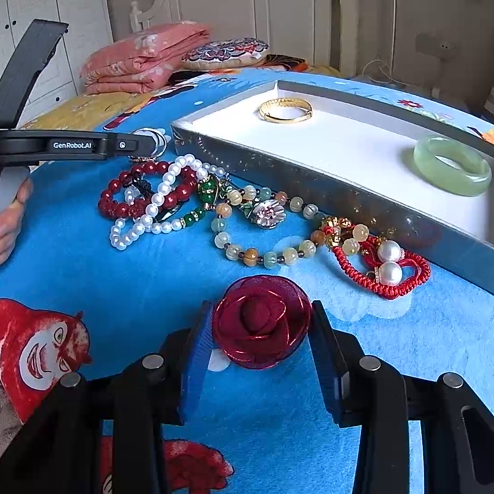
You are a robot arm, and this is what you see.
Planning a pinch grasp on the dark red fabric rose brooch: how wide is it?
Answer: ~3.7 centimeters
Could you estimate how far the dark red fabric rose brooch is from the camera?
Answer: ~10.6 centimeters
